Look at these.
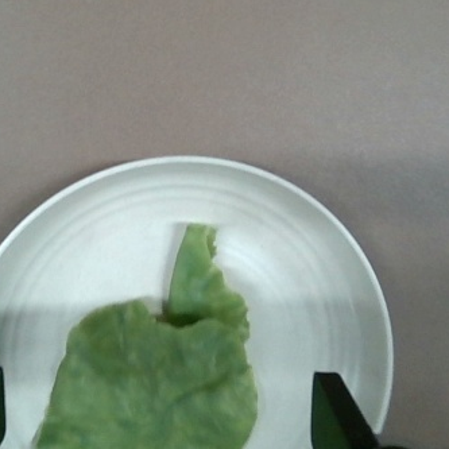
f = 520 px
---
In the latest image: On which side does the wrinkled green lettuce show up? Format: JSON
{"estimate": "left"}
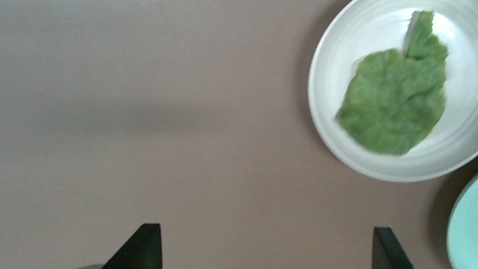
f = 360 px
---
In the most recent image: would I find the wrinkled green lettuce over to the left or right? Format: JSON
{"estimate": "right"}
